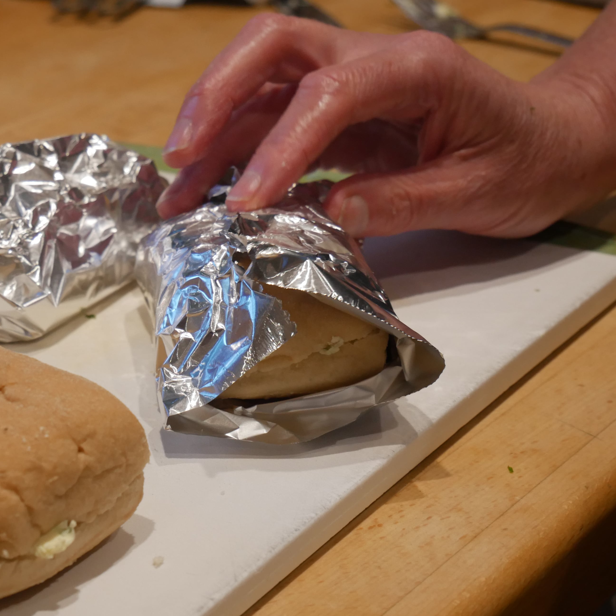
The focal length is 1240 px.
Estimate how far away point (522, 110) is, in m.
0.508
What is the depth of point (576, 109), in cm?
53.4
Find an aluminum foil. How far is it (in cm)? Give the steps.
Position in the image: (258, 322)
Endpoints: (140, 252), (415, 390)
Size in pixels = √((415 − 140)² + (390 − 252)²) = 308 px
Physical size ≈ 10.6 cm
Depth = focal length × physical size / size in pixels = 1240 × 10.6 / 308 = 42.7 cm
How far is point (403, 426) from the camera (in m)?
0.425
